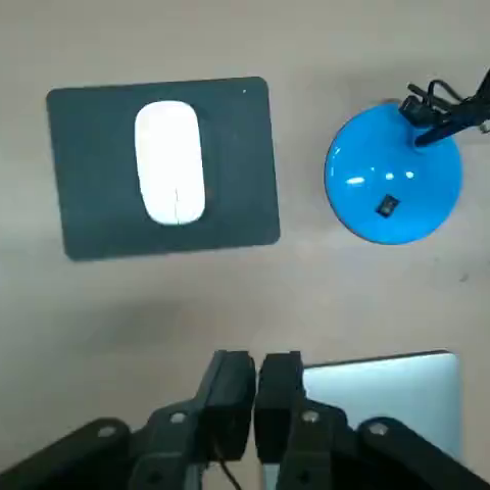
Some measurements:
The blue round-based desk lamp @ column 392, row 189 has a width of 137 mm.
The picture puts the blue round-based desk lamp @ column 392, row 189 at a depth of 391 mm.
